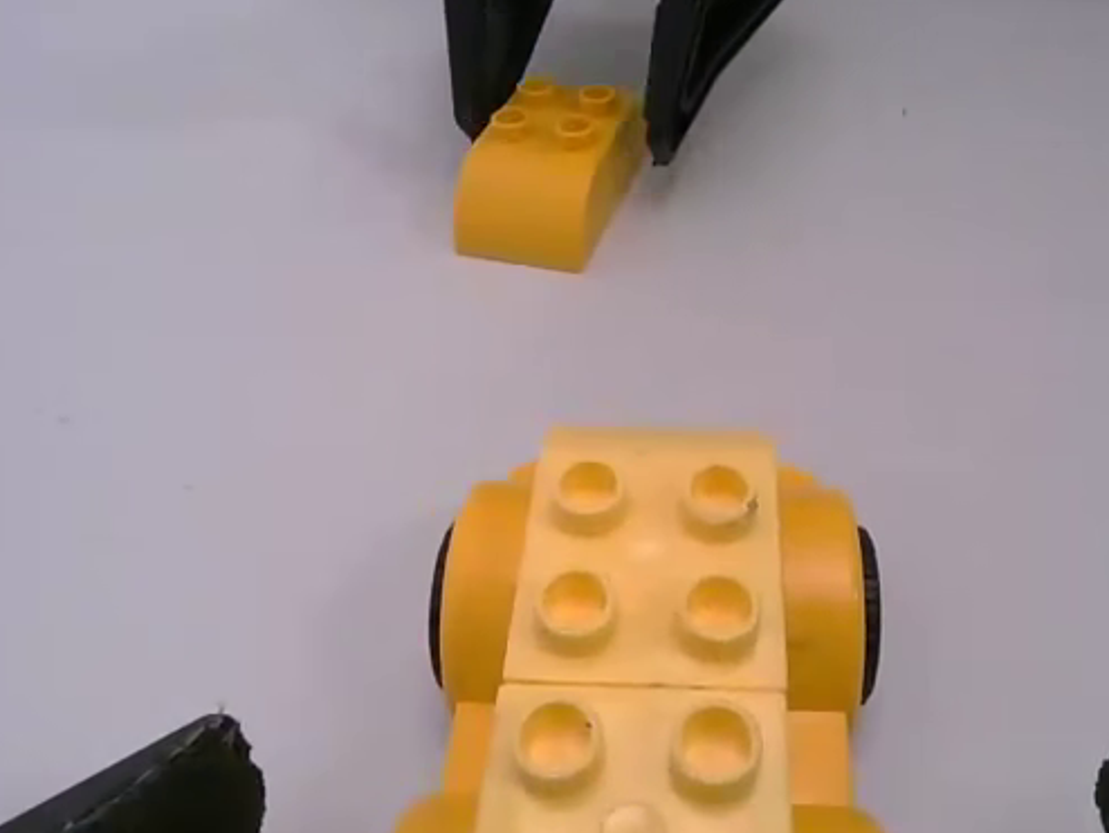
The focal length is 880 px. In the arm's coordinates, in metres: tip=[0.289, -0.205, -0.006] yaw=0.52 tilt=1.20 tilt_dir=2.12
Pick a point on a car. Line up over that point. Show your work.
Car: pixel (634, 580)
Spot straight below the gripper: (674, 771)
Gap right in the image: about -0.004 m
Gap up in the image: about 0.019 m
Image right, in the arm's axes = (cos(yaw), sin(yaw)) = (cos(0.52), sin(0.52)) = (0.868, 0.497)
Image up, in the arm's axes = (-sin(yaw), cos(yaw)) = (-0.497, 0.868)
Move = gap right * image right + gap up * image up = -0.004 * (0.868, 0.497) + 0.019 * (-0.497, 0.868) = (-0.013, 0.015) m
Goal = tip + move = (0.289, -0.205) + (-0.013, 0.015) = (0.276, -0.190) m
Length of the move = sqrt((-0.013)^2 + 0.015^2) = 0.01985 m
Lined up before moving (within 0.02 m)? 0.01985 < 0.02, so yes
